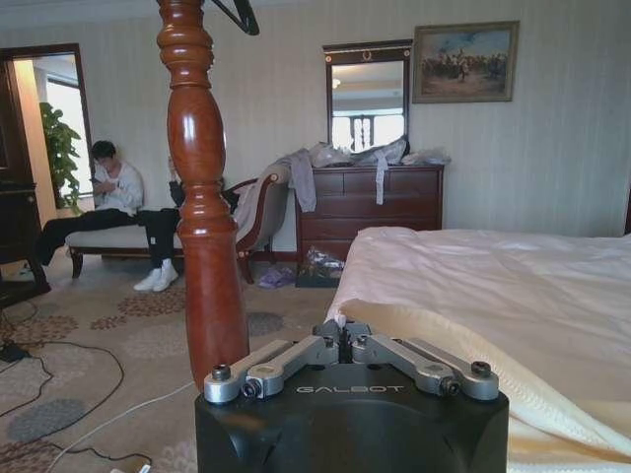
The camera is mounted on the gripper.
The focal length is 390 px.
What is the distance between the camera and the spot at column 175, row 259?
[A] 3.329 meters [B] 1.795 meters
A
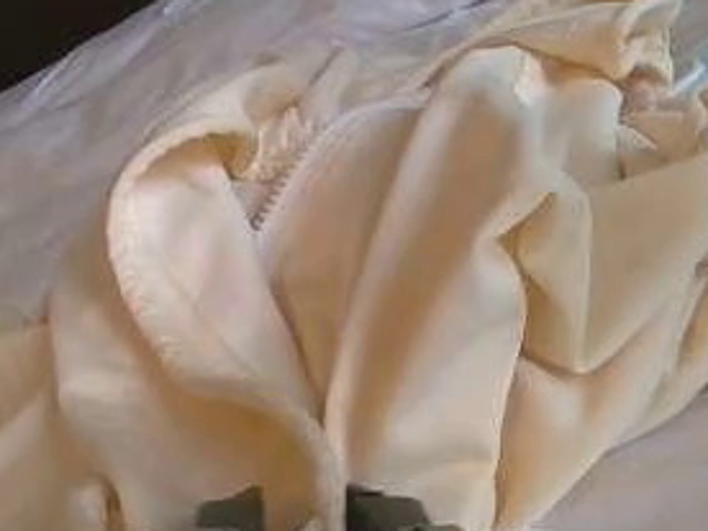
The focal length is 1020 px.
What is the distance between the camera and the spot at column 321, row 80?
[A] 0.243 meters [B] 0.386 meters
B
